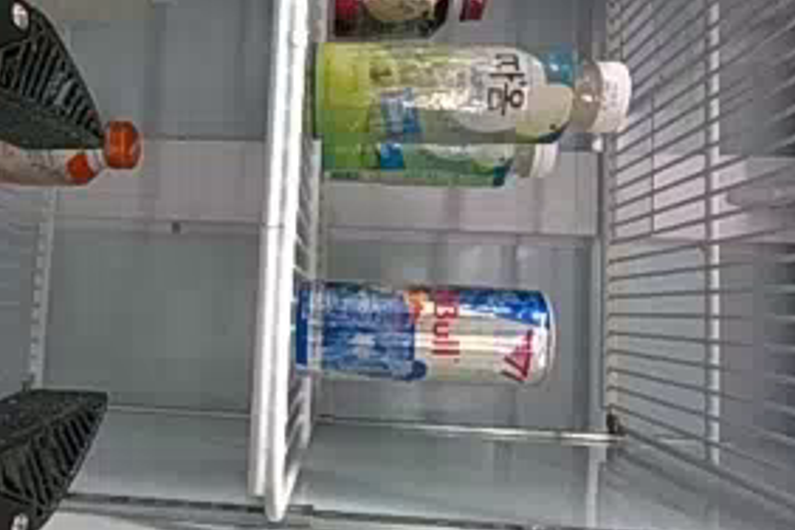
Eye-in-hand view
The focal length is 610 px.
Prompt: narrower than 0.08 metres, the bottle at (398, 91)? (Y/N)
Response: Y

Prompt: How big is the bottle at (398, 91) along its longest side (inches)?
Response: 6.8 inches

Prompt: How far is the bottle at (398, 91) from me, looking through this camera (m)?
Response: 0.334 metres

